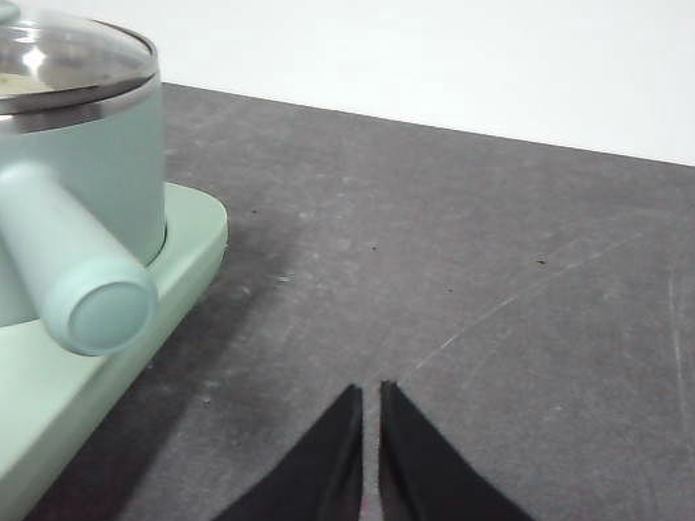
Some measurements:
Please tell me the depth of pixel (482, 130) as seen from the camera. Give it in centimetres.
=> It's about 71.0 centimetres away.
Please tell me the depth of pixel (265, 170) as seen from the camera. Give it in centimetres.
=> It's about 55.3 centimetres away.
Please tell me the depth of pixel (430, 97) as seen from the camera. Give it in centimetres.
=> It's about 70.5 centimetres away.
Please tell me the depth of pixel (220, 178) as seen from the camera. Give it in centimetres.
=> It's about 52.9 centimetres away.
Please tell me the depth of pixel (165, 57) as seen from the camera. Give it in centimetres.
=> It's about 75.0 centimetres away.
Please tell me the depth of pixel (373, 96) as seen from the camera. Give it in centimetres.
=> It's about 71.8 centimetres away.
